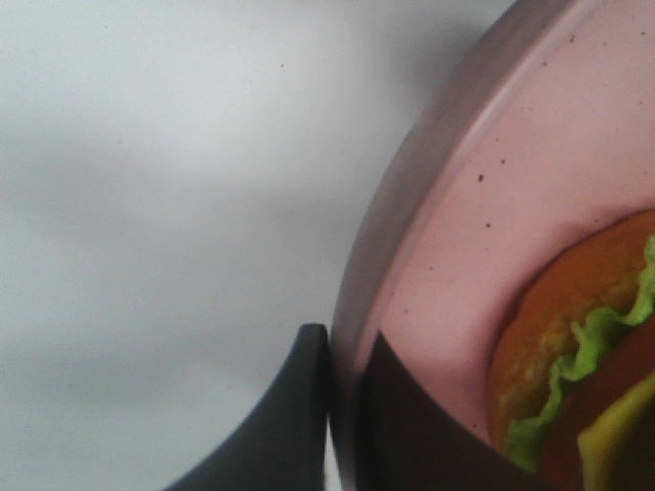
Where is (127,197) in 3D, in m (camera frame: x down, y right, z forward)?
(-0.011, -0.073, 0.186)

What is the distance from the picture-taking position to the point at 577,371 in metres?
0.121

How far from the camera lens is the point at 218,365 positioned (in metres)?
0.232

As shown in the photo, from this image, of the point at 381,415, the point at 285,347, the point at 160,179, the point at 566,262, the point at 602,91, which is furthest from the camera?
the point at 285,347

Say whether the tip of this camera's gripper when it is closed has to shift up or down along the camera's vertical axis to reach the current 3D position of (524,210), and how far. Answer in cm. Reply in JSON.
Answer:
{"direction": "up", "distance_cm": 4.3}

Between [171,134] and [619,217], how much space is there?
0.469 ft

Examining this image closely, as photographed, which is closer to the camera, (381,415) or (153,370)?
(381,415)

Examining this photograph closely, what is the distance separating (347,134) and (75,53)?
10.3 cm

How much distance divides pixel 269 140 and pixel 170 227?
51 millimetres

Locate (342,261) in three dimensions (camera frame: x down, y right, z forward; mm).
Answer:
(16, 7, 239)

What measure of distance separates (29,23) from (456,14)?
0.157 metres

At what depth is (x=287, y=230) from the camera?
220mm

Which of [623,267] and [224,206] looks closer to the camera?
[623,267]

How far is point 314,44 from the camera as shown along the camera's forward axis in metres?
0.193

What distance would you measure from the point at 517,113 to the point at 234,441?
3.13 inches

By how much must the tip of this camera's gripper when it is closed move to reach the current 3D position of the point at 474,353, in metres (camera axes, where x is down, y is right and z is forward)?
(-0.007, 0.033, 0.016)

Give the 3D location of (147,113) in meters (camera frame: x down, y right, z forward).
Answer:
(-0.039, -0.062, 0.177)

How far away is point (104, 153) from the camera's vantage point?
0.580ft

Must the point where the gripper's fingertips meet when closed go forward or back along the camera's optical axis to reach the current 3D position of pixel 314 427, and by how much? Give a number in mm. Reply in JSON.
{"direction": "back", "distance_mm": 36}

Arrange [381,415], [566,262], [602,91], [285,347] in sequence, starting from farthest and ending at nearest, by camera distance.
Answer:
[285,347], [566,262], [602,91], [381,415]

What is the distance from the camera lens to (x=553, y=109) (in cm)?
10.5

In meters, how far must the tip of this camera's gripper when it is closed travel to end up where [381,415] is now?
0.039

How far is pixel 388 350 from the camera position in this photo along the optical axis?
0.332 feet

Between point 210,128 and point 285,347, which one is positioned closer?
point 210,128

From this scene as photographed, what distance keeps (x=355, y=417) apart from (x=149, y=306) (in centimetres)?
13.8

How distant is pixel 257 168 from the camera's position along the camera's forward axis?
0.664 feet

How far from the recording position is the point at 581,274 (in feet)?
0.414
